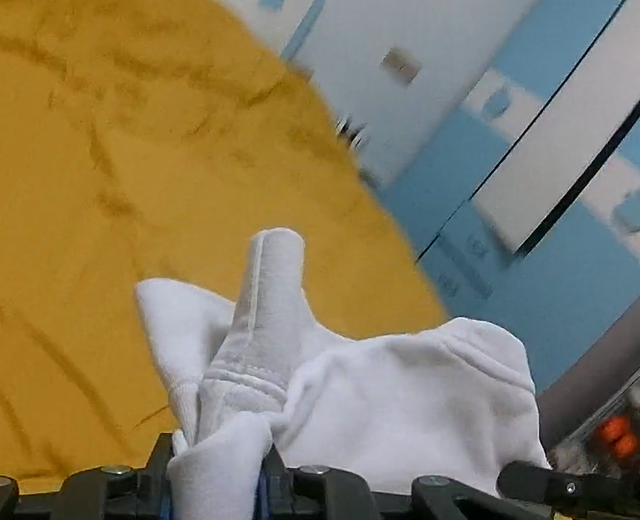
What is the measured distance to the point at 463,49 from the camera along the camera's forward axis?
7.009ft

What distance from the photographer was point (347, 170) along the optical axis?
1.386 m

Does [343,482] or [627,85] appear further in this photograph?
[627,85]

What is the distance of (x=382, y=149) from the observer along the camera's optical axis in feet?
7.510

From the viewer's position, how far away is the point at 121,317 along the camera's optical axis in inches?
15.15

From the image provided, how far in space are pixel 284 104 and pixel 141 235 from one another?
0.951 meters

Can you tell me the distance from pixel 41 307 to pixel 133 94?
61.3 cm

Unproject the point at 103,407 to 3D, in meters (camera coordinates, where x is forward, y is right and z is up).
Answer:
(0.304, -0.130, -0.089)

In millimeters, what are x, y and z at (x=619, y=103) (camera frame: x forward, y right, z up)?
(1659, 1066, 559)

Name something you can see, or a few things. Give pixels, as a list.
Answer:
- small white garment (402, 391)

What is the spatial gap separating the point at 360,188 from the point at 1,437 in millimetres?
1135

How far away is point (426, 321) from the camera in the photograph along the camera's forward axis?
86.8cm

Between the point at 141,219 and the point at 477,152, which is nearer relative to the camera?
the point at 141,219

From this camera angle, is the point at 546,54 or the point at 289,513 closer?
the point at 289,513

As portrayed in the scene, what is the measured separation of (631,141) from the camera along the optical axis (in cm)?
159.0

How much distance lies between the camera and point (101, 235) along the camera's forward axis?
0.459 m

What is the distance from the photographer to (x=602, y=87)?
172.7cm

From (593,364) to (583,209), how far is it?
1.625 feet
